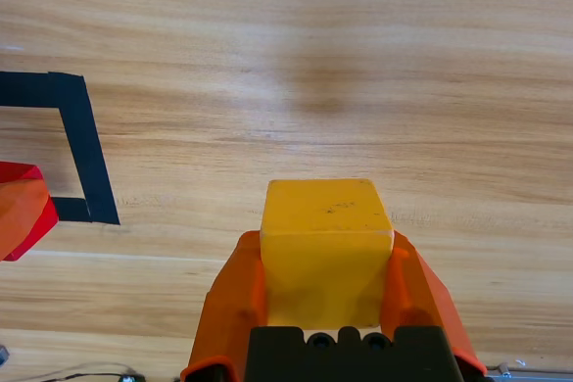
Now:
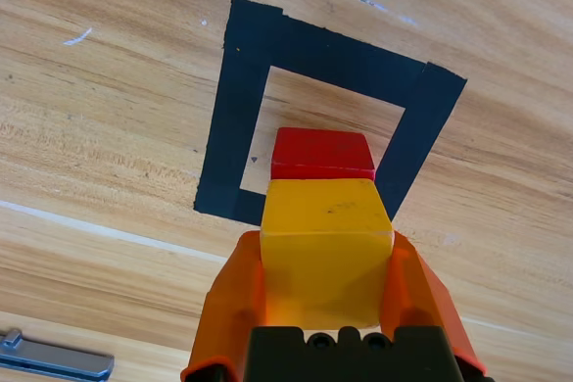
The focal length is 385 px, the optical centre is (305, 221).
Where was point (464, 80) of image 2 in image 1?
[82, 77]
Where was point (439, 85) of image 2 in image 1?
[68, 86]
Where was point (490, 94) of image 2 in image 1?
[106, 81]
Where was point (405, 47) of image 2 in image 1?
[26, 66]
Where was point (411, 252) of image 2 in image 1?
on the gripper
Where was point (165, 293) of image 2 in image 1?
[4, 286]
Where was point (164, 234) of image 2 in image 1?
out of view
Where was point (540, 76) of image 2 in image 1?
[129, 58]
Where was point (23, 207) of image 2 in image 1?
out of view
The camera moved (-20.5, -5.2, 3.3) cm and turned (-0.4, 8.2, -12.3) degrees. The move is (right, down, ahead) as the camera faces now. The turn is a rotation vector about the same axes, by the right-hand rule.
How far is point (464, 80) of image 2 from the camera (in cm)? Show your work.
Same point in image 1: (82, 77)
Lens distortion: small
Without the rotation = (82, 77) rotated by (0.4, -8.2, 12.3) degrees = (42, 5)
Shift in x = 42 - 464 = -422 px
Pixels from centre = 42 - 305 = -263 px
Depth = (focal length · move right - pixels from centre · move ahead) / shift = (385 · (-20.5) - (-263) · 3.3) / (-422) = (-7892.5 - (-867.9)) / (-422) = -7024.6 / (-422) = 16.6 cm
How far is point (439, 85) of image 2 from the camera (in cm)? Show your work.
Same point in image 1: (68, 86)
Lens distortion: small
Without the rotation = (68, 86) rotated by (0.4, -8.2, 12.3) degrees = (24, 10)
Shift in x = 24 - 439 = -415 px
Pixels from centre = 24 - 305 = -281 px
Depth = (focal length · move right - pixels from centre · move ahead) / shift = (385 · (-20.5) - (-281) · 3.3) / (-415) = (-7892.5 - (-927.3)) / (-415) = -6965.2 / (-415) = 16.8 cm
